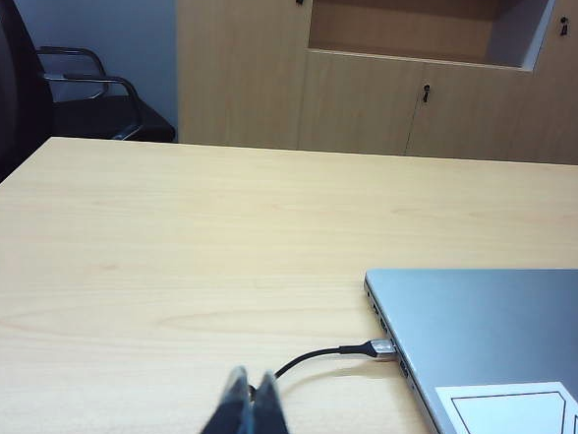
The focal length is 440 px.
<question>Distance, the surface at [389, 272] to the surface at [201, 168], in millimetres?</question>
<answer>337 mm</answer>
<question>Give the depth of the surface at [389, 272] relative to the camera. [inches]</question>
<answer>15.6 in</answer>
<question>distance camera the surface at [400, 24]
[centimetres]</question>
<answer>223.5 cm</answer>
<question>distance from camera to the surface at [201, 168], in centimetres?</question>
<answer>62.8 cm</answer>
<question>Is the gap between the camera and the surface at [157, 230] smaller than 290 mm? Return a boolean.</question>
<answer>false</answer>
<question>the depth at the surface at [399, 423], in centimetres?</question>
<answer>28.2 cm</answer>
